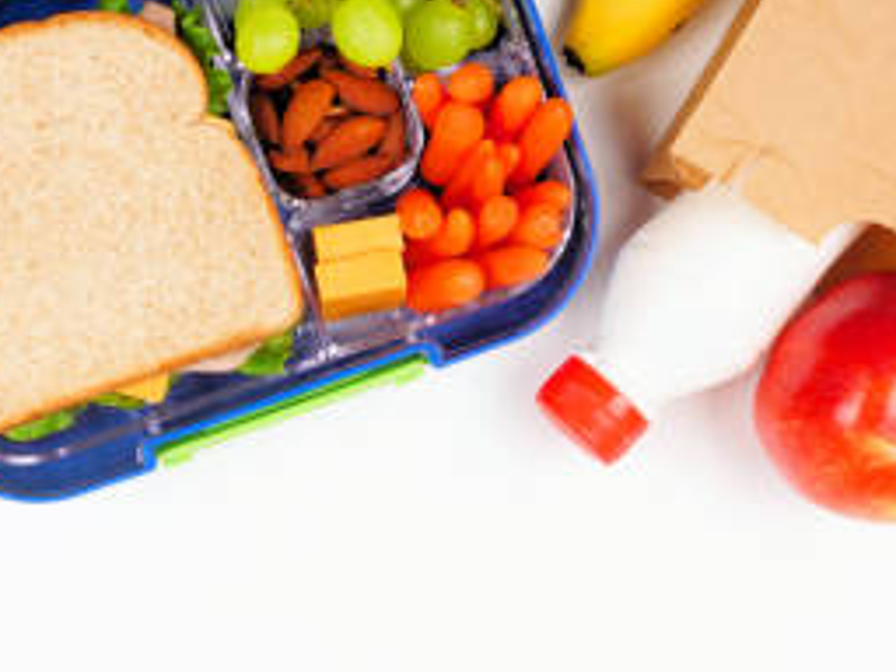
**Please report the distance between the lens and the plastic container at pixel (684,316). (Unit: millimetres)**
Around 453 millimetres.

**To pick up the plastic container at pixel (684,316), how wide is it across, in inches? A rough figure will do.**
Around 2 inches.

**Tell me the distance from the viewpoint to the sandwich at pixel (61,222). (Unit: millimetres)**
Around 459 millimetres.

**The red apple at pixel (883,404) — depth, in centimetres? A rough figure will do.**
Around 45 centimetres.

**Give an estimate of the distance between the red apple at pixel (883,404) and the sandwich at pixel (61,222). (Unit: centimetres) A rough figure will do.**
Around 24 centimetres.

